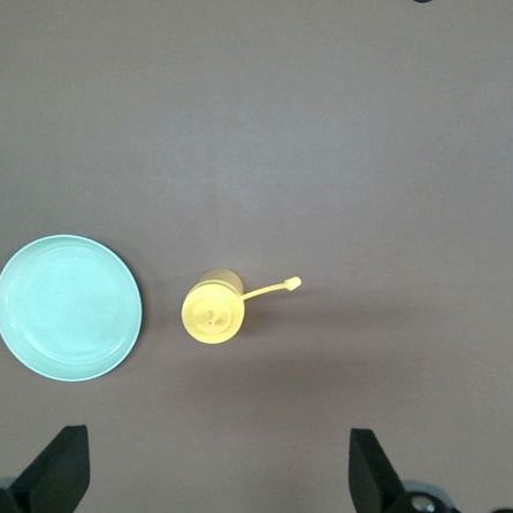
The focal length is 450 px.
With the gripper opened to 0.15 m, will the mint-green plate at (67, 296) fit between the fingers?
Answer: No.
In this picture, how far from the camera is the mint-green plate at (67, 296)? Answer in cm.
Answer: Roughly 60.7 cm.
